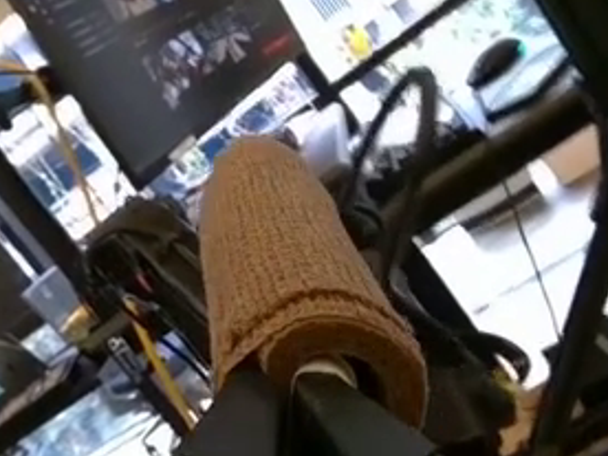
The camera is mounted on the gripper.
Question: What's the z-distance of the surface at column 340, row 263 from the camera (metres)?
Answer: 0.117 m

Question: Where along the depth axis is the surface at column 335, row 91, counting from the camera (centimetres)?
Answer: 342.7 cm

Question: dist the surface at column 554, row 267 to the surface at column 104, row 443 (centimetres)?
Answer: 216.2 cm

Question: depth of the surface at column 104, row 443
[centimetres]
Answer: 332.9 cm

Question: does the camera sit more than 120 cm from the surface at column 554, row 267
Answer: Yep

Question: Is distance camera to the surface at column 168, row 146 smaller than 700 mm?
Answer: Nope

